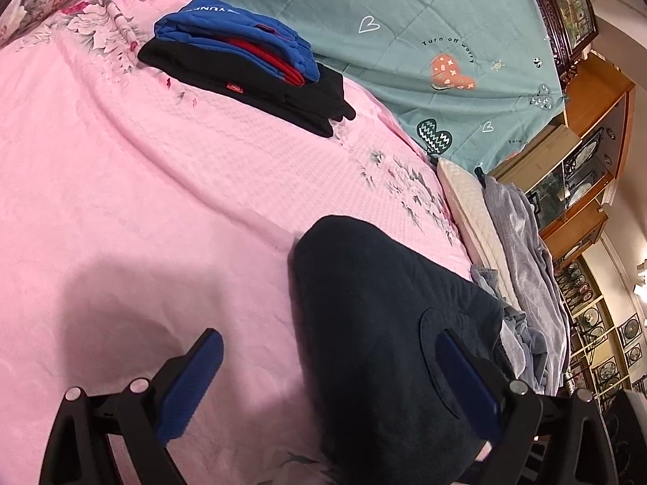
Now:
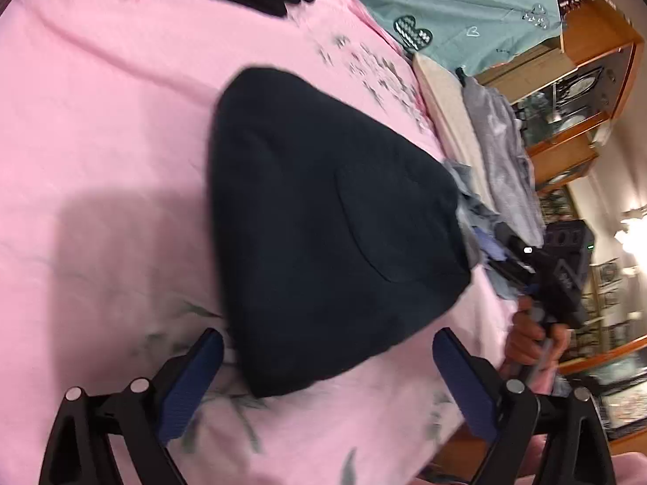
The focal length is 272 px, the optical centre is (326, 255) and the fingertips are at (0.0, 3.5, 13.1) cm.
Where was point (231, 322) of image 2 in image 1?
[331, 466]
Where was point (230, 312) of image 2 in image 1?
[333, 460]
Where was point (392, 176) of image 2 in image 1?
[452, 315]
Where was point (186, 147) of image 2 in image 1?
[269, 297]
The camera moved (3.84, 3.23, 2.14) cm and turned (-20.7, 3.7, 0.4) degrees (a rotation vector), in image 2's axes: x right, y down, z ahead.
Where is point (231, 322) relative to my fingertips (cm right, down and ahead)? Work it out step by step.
Same point in image 1: (331, 466)
Lens distortion: too large to triangulate
Estimated depth ≈ 11.3 cm
Right of the camera ≈ -4.2 cm
Down from the camera ≈ 3.0 cm
From the fingertips = (right, down, depth) − fingertips = (-4.2, 3.0, 11.3) − (0.0, 3.5, 13.1) = (-4.2, -0.5, -1.8) cm
Between the fingers? maybe
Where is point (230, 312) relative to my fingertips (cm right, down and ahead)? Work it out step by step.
Same point in image 1: (333, 460)
Lens distortion: too large to triangulate
Estimated depth ≈ 11.4 cm
Right of the camera ≈ -4.3 cm
Down from the camera ≈ 2.6 cm
From the fingertips = (right, down, depth) − fingertips = (-4.3, 2.6, 11.4) − (0.0, 3.5, 13.1) = (-4.3, -0.9, -1.7) cm
Between the fingers? maybe
